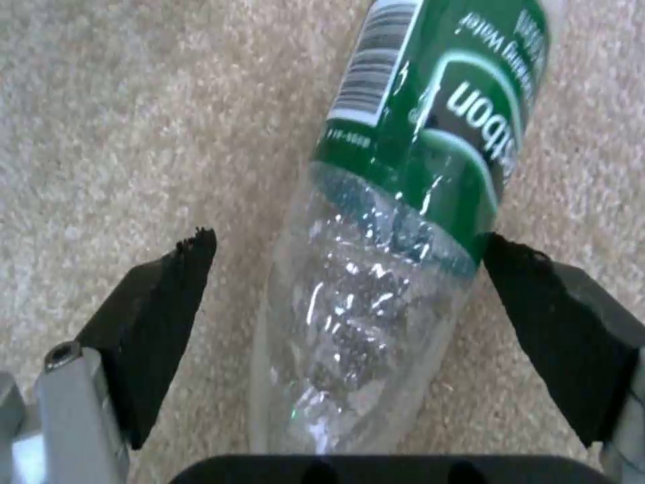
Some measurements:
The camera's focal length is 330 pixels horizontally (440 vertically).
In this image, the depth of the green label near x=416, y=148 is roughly 0.087 m.
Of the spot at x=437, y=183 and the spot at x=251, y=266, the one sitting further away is the spot at x=251, y=266.
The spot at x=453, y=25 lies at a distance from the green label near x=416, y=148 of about 0.026 m.
